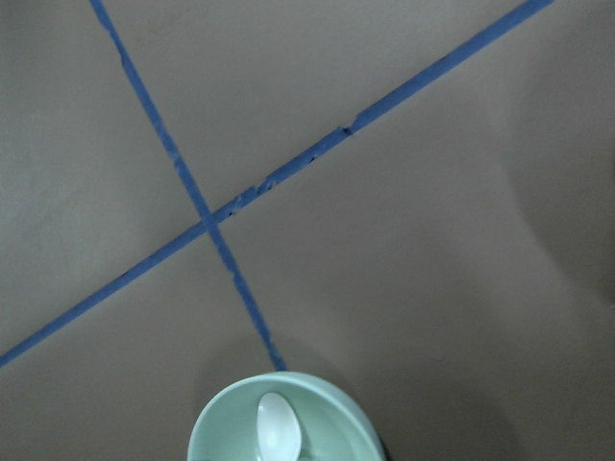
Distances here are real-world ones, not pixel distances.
> What's the spatial distance between point 168,264 and point 380,54? Roughly is fine.
~22 centimeters.
> For point 168,264 and point 330,21, which is farther from the camera?
Point 168,264.
> What's the distance to point 212,129 from the camera position? Roughly is fine.
~34 centimeters.
> Give the depth of point 39,17 relative to the camera. Roughly is fine.
~39 centimeters.
> In this picture, how far from the camera is point 379,113? Roughly is fine.
~30 centimeters.
> Depth reading at point 156,178? Roughly is fine.
~36 centimeters.
> I need to know: is point 380,54 over 12 centimeters from the camera? Return a boolean.
True
> how far apart point 39,17 and point 379,113
Roughly is fine.
~32 centimeters.
